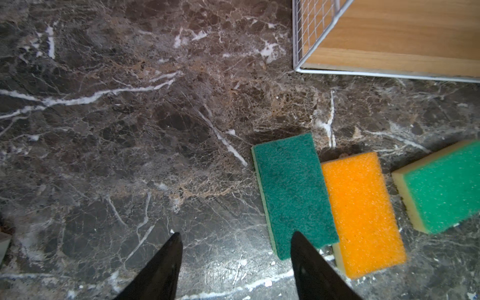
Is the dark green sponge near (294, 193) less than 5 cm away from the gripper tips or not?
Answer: no
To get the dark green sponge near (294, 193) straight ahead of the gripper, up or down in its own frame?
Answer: down
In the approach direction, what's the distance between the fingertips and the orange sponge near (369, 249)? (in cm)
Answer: 5.3 cm
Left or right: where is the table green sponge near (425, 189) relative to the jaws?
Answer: right
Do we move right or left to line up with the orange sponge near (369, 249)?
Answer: right
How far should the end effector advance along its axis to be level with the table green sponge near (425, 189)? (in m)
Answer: 0.089 m
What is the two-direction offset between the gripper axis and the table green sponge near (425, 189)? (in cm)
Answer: right: 22.3 cm, then down: 4.3 cm
